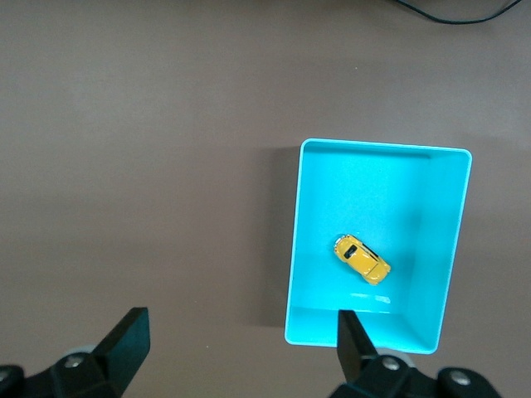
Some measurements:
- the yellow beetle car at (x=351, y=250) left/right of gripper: right
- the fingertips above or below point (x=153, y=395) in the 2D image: above
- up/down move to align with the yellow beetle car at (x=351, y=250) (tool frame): down 70 millimetres
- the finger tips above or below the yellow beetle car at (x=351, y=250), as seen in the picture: below
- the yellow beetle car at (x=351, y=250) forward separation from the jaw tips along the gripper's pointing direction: 373 millimetres
